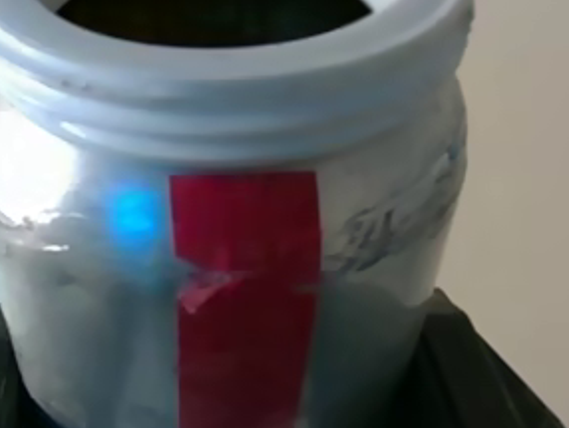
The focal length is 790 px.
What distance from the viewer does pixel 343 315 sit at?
0.073 metres

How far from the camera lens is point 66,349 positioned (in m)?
0.074

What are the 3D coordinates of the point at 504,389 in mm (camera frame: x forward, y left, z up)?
(89, -23, -19)

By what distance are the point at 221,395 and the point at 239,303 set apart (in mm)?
12

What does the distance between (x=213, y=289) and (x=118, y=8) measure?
35 millimetres

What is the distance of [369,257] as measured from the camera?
71mm

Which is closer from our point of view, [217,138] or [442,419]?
[217,138]

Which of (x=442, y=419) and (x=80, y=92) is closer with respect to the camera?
(x=80, y=92)

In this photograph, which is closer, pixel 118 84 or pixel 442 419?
pixel 118 84

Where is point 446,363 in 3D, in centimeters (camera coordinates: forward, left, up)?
(9.1, -1.8, -1.7)

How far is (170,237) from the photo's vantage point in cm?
6.4

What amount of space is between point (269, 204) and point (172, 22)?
0.032 meters

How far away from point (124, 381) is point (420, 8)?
0.138 feet

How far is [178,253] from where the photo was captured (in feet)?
0.211

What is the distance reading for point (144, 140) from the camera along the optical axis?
60mm

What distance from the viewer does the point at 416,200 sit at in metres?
0.071

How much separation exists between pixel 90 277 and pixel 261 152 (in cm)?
1.8

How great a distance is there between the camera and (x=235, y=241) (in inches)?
2.54

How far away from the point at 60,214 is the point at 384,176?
0.027 m

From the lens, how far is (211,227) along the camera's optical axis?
6.4 centimetres

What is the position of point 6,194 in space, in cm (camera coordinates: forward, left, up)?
(6.8, 2.5, 0.2)
